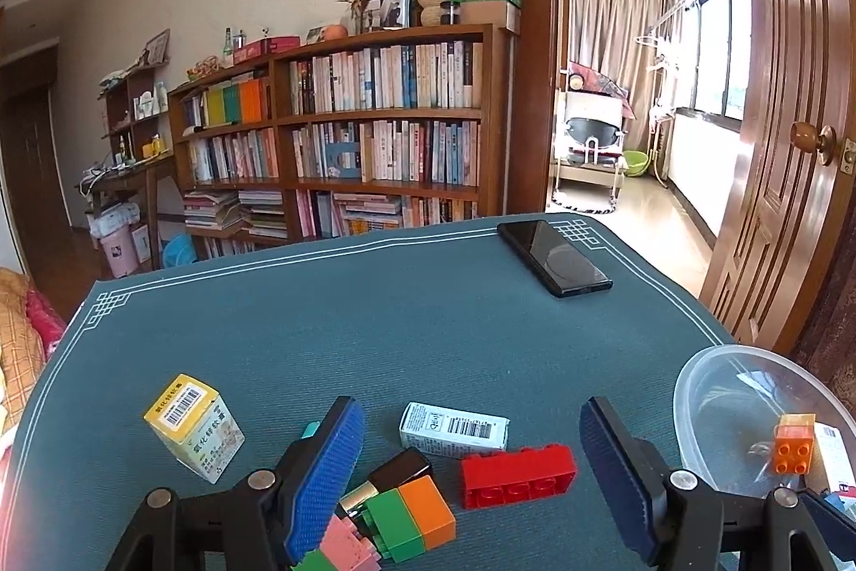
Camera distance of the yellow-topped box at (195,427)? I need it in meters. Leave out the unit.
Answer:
0.176
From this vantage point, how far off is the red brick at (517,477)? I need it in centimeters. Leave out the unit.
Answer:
19.3
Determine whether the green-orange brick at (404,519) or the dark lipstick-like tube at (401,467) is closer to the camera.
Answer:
green-orange brick
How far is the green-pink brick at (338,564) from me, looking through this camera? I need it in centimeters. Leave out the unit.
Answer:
14.6
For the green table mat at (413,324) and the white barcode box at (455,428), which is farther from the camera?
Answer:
green table mat
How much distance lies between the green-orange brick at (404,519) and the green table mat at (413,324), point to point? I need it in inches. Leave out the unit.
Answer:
7.7
